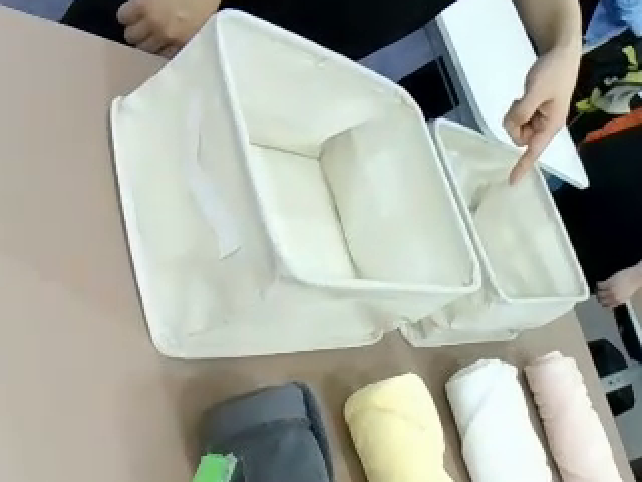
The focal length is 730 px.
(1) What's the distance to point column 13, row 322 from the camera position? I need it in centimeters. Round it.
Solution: Approx. 43 cm.
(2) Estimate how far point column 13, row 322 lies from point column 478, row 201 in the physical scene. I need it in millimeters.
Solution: Approx. 700 mm.
